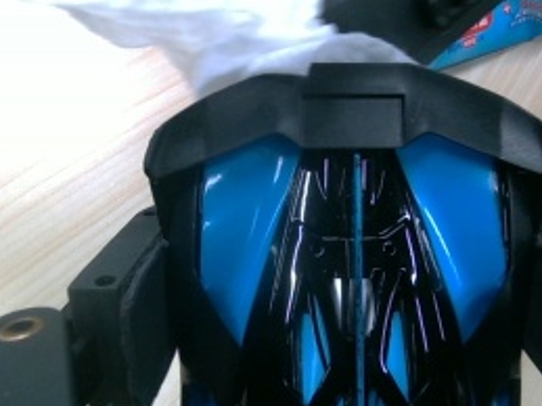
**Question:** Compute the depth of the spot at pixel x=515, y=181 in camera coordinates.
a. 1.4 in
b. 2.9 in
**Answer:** b

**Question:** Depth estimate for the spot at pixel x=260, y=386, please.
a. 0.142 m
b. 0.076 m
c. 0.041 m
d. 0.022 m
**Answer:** b

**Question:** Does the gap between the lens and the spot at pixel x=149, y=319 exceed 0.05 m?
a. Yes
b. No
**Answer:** a

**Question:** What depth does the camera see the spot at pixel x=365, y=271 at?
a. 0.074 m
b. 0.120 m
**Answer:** a

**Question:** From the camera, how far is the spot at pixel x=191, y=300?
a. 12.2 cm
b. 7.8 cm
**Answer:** b

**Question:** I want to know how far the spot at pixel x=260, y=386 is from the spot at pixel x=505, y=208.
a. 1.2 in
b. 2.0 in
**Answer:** b

